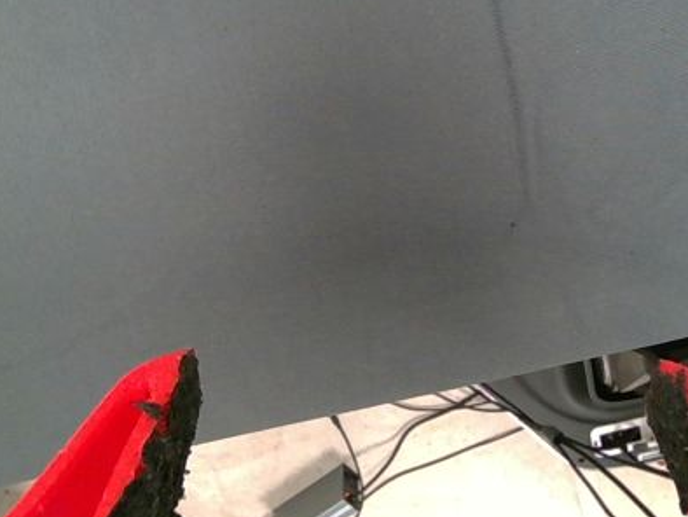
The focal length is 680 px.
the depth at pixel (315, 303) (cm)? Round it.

26

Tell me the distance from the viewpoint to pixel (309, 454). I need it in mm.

1480

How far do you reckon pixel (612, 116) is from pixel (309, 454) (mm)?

1345

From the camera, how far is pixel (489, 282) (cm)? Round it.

26

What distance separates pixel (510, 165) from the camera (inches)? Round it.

9

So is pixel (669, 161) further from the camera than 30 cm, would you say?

no

